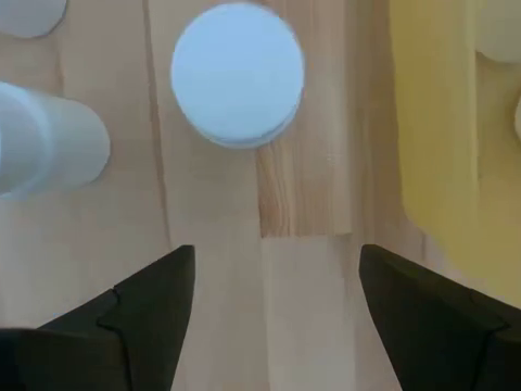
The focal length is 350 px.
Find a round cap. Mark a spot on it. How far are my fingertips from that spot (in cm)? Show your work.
Where the fingertips would meet: at (279, 257), depth ≈ 10.9 cm
Round cap: at (238, 60), depth ≈ 9.2 cm
Ahead = object depth - fingertip depth = 9.2 - 10.9 = -1.7 cm
Right of the fingertips ≈ -1.2 cm
Down from the fingertips ≈ -5.4 cm
Straight-line distance = √(ahead² + right² + down²) = √((-1.7)² + (-1.2)² + (-5.4)²) = 5.8 cm
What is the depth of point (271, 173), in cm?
16.6
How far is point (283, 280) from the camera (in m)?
0.17
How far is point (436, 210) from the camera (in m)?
0.13
